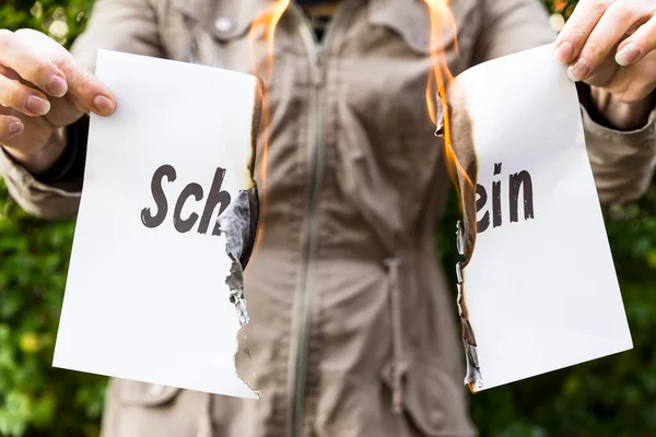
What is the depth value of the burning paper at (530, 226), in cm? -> 80.2 centimetres.
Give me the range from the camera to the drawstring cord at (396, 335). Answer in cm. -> 102.4 centimetres.
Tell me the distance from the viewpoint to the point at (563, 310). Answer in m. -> 0.797 metres.
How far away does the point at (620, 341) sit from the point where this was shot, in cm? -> 79.7 centimetres.
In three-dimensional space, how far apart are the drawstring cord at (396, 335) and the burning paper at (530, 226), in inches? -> 10.1 inches.
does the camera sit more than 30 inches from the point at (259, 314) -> Yes.
